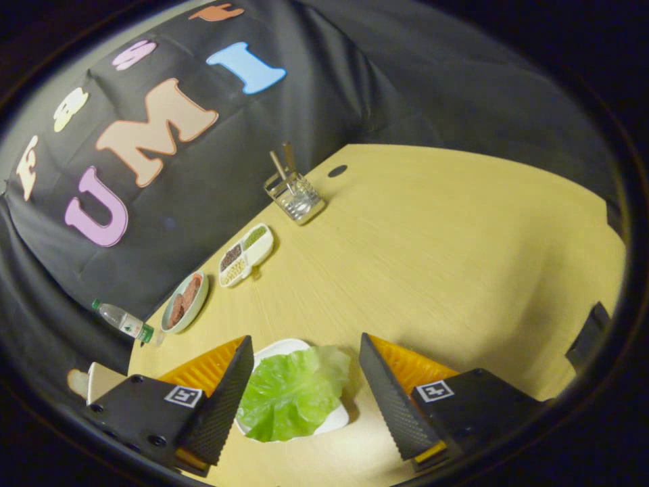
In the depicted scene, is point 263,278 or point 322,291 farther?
point 263,278

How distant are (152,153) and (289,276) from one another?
68.9 centimetres

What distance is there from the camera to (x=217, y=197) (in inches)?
27.03

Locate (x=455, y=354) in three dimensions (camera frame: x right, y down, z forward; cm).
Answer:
(10.6, 9.8, 13.1)

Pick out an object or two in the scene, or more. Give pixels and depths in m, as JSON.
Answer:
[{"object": "pale wooden table", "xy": [445, 257], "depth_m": 0.206}]

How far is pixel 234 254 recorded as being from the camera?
1.618 feet

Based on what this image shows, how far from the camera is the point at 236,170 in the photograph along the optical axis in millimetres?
671

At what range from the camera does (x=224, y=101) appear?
1.772ft

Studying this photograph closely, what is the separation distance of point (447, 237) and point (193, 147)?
761 millimetres

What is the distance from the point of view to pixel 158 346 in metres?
0.409

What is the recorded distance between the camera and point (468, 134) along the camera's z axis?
556mm

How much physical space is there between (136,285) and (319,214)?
2.792ft

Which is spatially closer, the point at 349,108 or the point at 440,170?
the point at 440,170

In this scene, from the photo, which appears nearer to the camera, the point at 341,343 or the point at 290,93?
the point at 341,343

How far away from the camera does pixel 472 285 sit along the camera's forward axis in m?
0.165

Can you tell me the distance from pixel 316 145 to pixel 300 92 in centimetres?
24.0

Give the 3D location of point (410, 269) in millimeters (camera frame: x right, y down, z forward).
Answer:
(91, 31, 222)

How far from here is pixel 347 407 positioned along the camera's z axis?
13.8 centimetres
